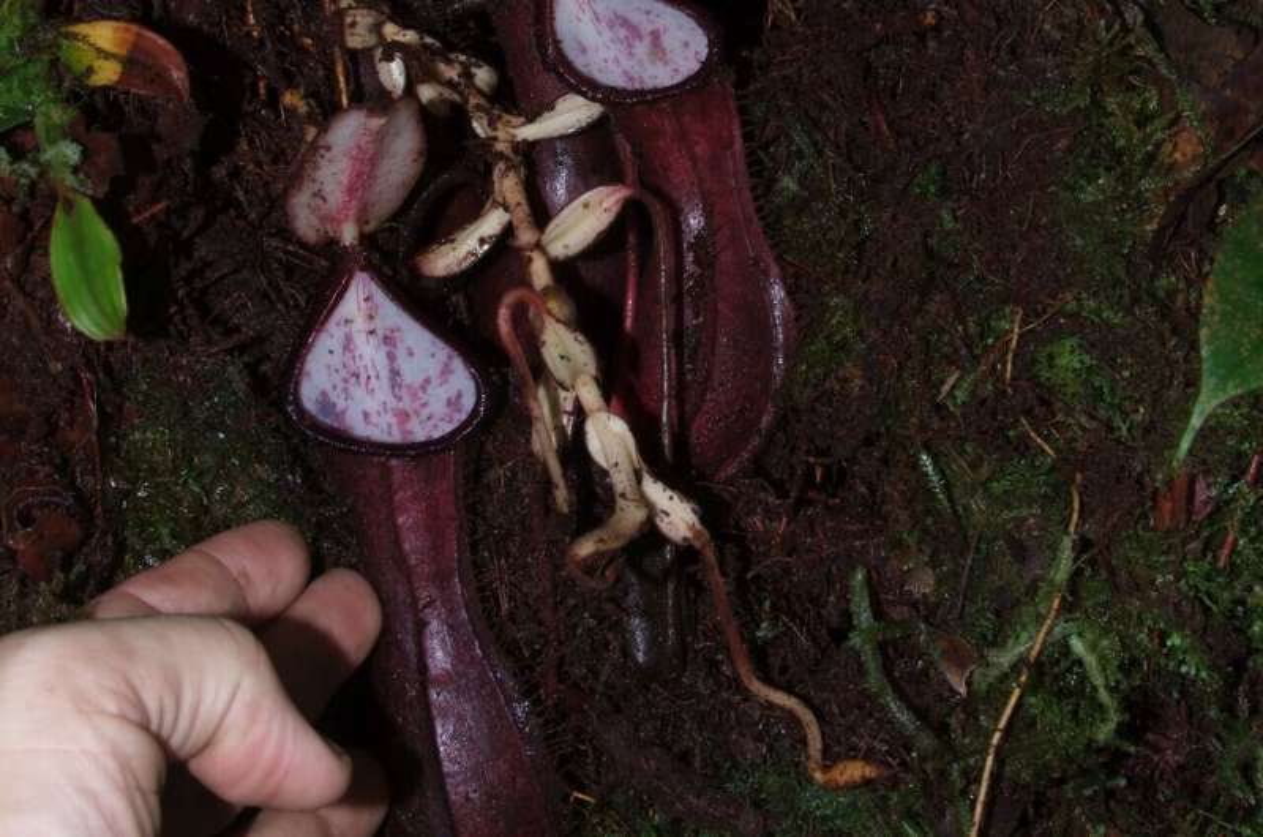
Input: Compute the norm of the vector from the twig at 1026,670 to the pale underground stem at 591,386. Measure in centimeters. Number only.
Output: 13.9
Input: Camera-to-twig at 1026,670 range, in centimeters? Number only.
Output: 46.3
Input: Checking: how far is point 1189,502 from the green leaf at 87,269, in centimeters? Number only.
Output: 28.1
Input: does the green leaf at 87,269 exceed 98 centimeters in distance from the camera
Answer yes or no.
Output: No.
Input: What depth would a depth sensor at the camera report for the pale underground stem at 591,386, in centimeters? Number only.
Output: 42.5
